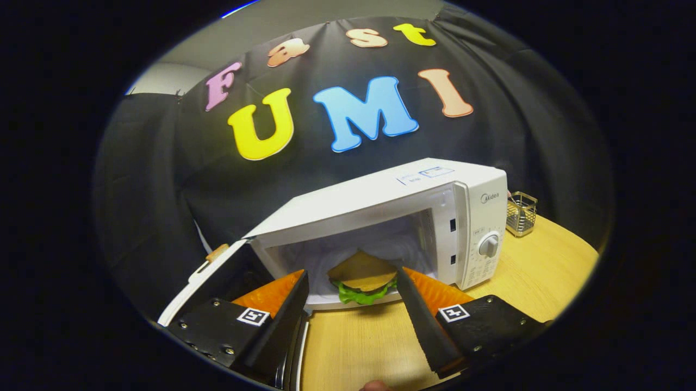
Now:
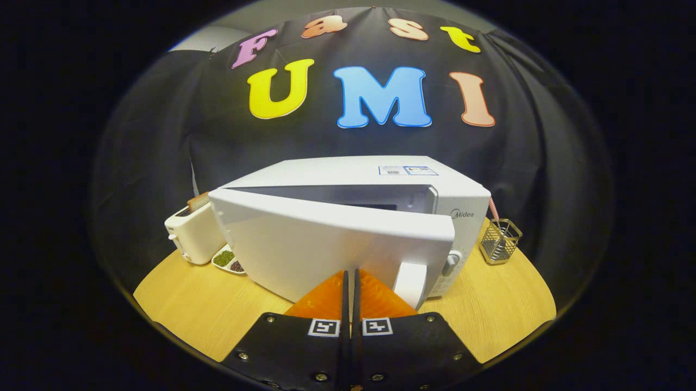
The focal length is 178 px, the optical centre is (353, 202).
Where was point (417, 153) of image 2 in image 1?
[418, 158]
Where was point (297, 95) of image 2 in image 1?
[284, 128]
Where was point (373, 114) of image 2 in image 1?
[363, 131]
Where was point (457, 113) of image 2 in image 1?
[437, 109]
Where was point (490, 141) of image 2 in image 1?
[474, 127]
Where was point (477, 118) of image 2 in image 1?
[456, 109]
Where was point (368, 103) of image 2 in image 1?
[356, 121]
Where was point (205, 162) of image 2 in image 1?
[208, 216]
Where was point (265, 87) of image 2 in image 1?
[248, 126]
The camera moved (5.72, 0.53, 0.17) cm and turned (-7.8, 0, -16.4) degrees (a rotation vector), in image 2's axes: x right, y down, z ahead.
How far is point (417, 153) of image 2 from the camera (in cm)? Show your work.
In image 1: (418, 158)
Lens distortion: too large to triangulate
Depth by eye ≈ 57.2 cm
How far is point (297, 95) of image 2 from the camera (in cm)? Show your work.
In image 1: (284, 128)
Lens distortion: too large to triangulate
Depth by eye ≈ 52.2 cm
